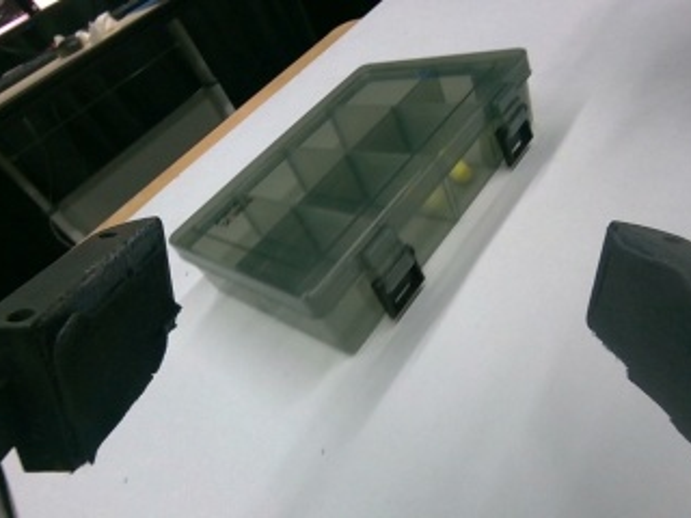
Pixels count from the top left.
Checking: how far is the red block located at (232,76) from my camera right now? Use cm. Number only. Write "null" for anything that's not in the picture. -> null
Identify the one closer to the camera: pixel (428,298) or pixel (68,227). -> pixel (428,298)
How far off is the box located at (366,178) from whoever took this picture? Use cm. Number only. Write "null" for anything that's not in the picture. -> 27.5
